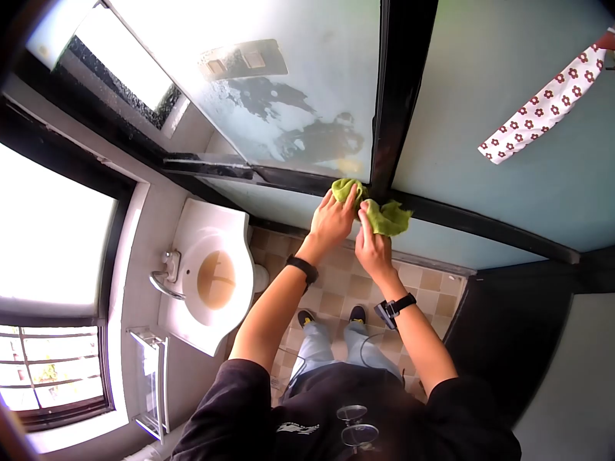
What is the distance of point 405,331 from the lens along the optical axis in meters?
0.419

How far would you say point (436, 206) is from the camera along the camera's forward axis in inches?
19.98

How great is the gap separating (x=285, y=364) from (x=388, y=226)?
4.466 ft

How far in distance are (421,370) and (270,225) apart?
4.339 ft

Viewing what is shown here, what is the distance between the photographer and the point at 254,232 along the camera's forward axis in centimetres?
164.1

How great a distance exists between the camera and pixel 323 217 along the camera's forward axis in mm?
522

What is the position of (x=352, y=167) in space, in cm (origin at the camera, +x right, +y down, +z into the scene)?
(9.7, -14.0, 50.3)

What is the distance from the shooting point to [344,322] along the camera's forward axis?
1.381m

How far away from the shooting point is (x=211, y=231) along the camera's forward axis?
0.938 metres

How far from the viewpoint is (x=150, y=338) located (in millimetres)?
764

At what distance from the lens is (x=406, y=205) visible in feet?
1.754

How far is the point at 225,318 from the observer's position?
2.974ft

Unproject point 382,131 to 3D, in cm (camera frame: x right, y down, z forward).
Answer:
(11.1, -15.2, 32.2)

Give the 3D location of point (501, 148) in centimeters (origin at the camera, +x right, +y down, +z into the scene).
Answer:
(26.2, -11.8, 22.9)
